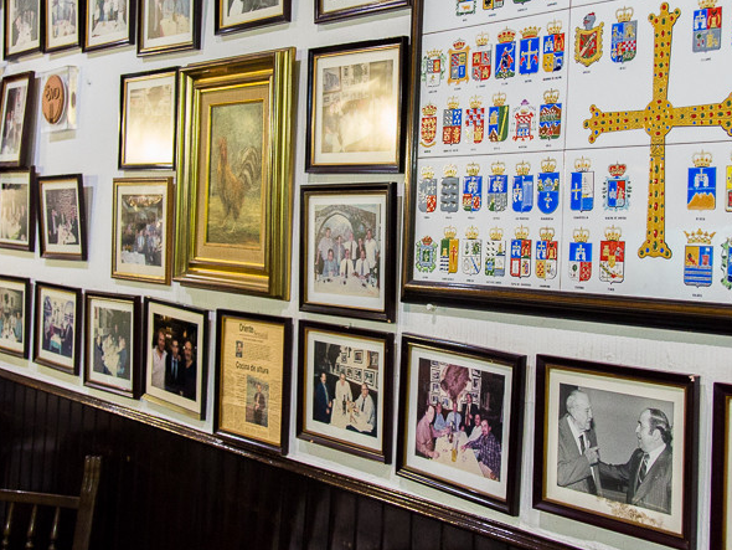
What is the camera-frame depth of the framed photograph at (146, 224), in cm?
335.4
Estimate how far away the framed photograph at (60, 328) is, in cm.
381.8
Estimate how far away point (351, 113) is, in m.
2.531
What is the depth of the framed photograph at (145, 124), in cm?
335.4
